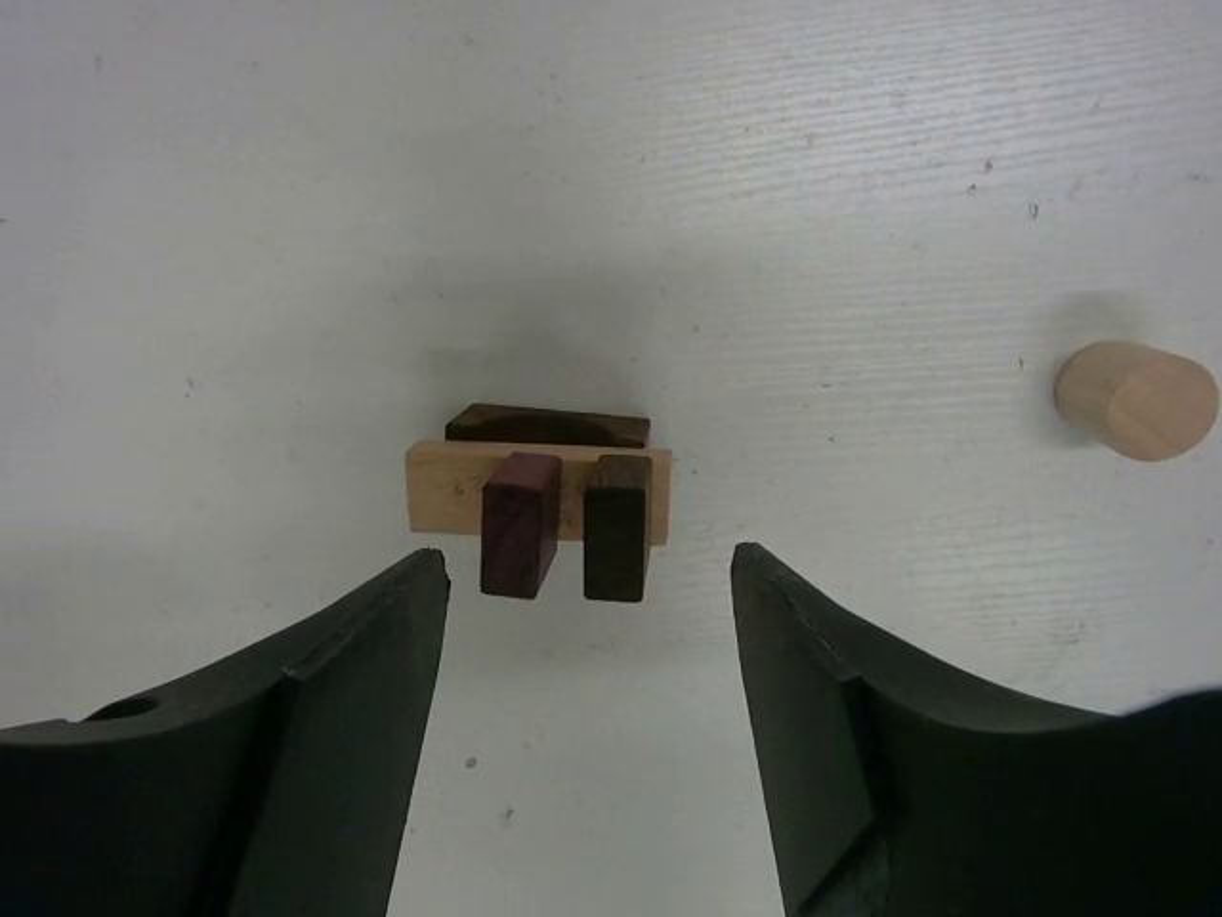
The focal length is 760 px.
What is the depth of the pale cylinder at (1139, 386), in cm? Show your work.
True size ≈ 3.0 cm
Endpoints: (1119, 453), (1152, 347)
Size in the image = √((1152 − 1119)² + (453 − 347)²) = 111 px
Distance from the camera = focal length × true size ÷ size in the image = 760 × 3.0 ÷ 111 = 20.5 cm
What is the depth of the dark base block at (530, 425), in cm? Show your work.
True size ≈ 6.0 cm
Endpoints: (449, 421), (648, 431)
Size in the image = √((648 − 449)² + (431 − 421)²) = 199 px
Distance from the camera = focal length × true size ÷ size in the image = 760 × 6.0 ÷ 199 = 22.9 cm
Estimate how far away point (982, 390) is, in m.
0.233
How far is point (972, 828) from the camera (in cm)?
5.4
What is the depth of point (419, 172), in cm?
23.1
